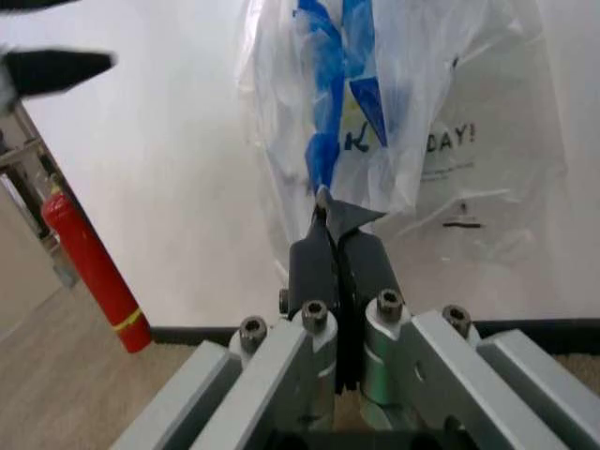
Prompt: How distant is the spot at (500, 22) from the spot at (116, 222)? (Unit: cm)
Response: ~83.7 centimeters

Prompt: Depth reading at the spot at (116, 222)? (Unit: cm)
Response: ~78.6 centimeters

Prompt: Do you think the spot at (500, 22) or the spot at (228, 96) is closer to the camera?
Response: the spot at (500, 22)

